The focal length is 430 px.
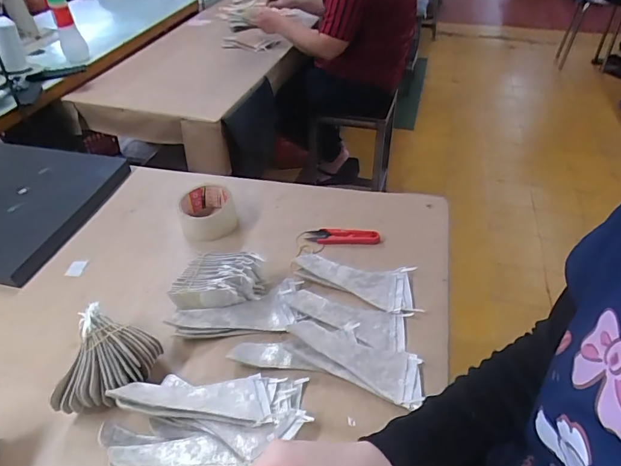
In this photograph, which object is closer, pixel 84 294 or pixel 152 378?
pixel 152 378

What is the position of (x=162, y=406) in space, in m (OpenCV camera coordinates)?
(-0.150, 0.177, 0.439)

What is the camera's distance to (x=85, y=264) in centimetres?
63.9

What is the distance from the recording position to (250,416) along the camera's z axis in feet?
1.434

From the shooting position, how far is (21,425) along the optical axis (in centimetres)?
46.7

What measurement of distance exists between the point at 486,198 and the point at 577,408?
1.847 metres

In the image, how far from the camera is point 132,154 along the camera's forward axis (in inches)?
84.35

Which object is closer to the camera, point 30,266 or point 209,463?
point 209,463

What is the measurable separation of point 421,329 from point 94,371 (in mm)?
377

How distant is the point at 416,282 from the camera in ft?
1.923

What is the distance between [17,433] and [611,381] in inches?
21.61

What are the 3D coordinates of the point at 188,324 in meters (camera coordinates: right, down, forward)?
(-0.153, 0.115, 0.541)

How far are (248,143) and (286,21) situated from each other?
567mm

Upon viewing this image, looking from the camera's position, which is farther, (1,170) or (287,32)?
(287,32)

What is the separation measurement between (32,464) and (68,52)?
1.206m

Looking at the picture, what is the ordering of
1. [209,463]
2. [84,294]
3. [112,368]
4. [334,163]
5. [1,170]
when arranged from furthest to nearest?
[334,163] → [1,170] → [84,294] → [112,368] → [209,463]

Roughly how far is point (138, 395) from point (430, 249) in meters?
0.426

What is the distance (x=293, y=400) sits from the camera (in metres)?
0.472

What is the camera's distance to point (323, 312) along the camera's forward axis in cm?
56.3

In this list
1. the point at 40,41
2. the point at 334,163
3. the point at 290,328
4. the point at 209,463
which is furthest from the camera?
the point at 334,163

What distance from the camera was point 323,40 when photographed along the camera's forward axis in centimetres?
129.4

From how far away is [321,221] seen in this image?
693 mm

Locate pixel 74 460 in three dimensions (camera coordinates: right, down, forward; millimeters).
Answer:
(-238, 230, 437)
